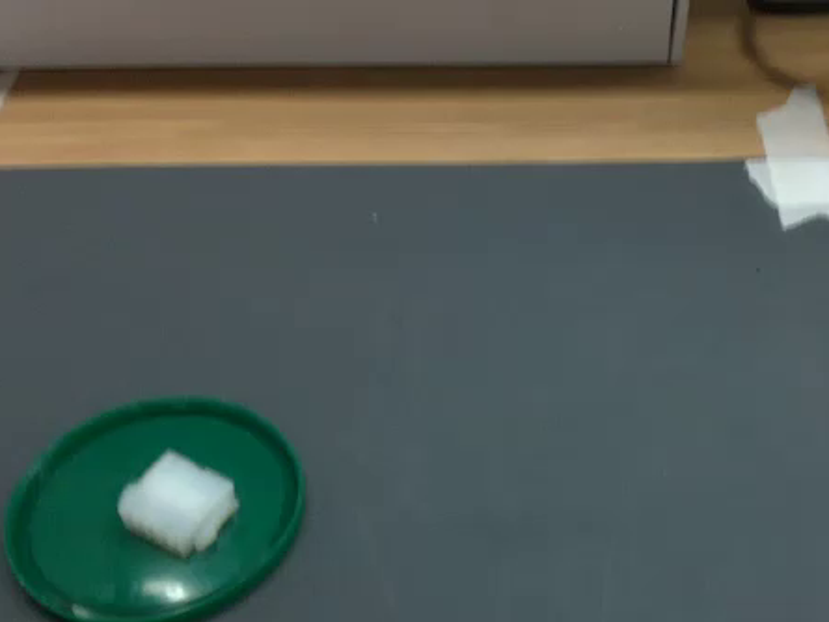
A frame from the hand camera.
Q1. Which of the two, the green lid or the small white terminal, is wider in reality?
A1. green lid

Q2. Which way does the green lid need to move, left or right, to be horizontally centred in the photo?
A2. right

